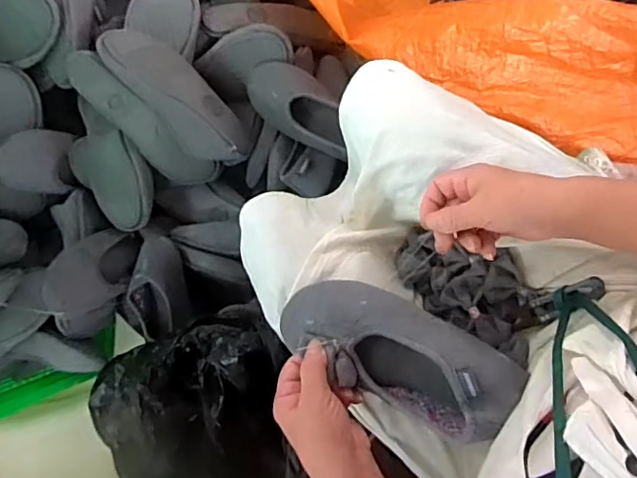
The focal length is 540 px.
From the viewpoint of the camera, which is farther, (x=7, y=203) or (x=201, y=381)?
(x=7, y=203)

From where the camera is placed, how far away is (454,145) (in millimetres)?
511

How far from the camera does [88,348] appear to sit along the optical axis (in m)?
0.989

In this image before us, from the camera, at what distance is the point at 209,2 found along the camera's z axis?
950 mm

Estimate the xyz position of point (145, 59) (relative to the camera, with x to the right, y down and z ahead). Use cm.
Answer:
(-22.8, -24.4, 74.9)

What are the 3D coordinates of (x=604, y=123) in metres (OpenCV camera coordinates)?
(0.434, -0.174, 0.749)

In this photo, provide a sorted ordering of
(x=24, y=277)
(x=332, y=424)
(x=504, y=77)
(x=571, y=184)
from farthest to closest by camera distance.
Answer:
(x=24, y=277)
(x=504, y=77)
(x=332, y=424)
(x=571, y=184)

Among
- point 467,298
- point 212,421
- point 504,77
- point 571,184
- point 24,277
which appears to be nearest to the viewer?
point 571,184

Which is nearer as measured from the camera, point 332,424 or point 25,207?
point 332,424

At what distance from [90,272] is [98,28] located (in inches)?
15.26

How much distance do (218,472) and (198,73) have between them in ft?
1.946

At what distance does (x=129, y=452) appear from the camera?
92.8 centimetres

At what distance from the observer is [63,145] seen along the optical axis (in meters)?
0.944

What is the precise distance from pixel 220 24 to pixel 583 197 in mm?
649

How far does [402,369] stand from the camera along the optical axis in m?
0.511

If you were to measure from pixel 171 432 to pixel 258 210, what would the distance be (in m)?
0.445

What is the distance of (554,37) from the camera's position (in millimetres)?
691

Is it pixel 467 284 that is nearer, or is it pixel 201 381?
pixel 467 284

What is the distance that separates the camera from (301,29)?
85.9 centimetres

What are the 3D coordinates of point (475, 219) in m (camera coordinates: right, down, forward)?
(0.137, -0.017, 0.449)

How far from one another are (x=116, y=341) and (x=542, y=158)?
945mm

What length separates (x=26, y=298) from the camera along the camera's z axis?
0.898m

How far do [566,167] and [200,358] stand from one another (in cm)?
52.9
